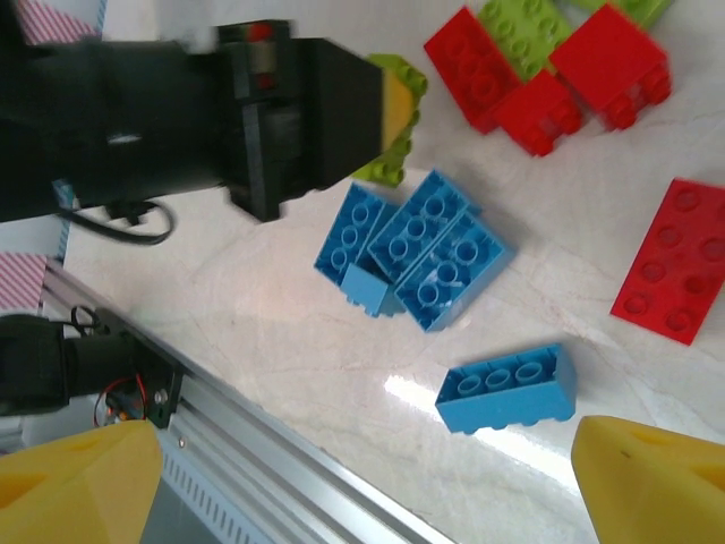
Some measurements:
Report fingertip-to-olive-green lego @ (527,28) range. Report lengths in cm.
about 23.5 cm
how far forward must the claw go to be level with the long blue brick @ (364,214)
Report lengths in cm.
about 20.5 cm
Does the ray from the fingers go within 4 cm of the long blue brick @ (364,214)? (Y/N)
Y
